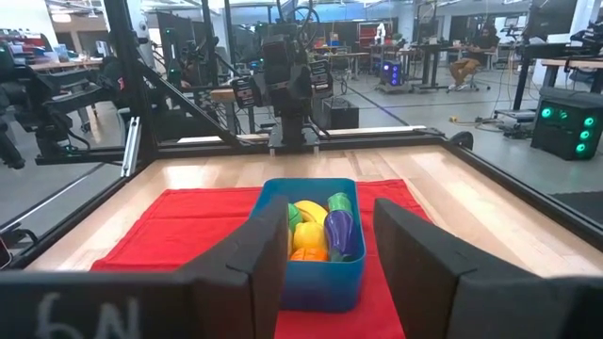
[INFO] the purple eggplant vertical misalignment, end effector frame (metres): 0.117 down
[INFO] Euclidean distance to the banana at (313, 212) from fingertips (metres): 0.304
[INFO] forward reach from the jaw tips to the green ball at (296, 219) (metres): 0.248
[INFO] jaw alignment to the green ball at (296, 219) (metres): 0.017 to the left; 0.145 down
[INFO] left or right from the gripper to the purple eggplant: right
